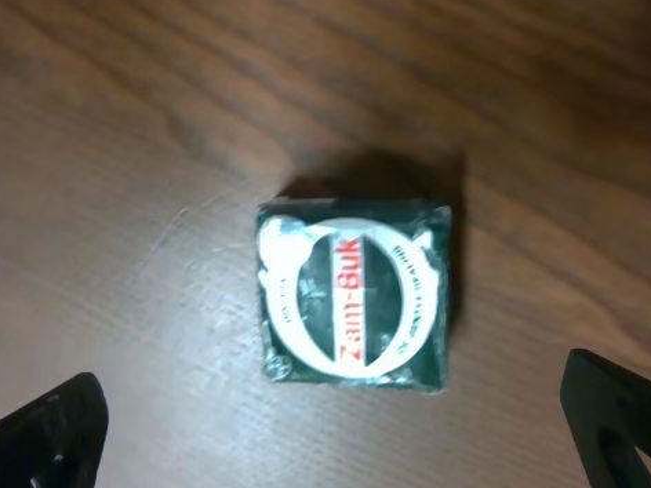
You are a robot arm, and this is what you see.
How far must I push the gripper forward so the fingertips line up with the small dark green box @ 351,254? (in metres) 0.057
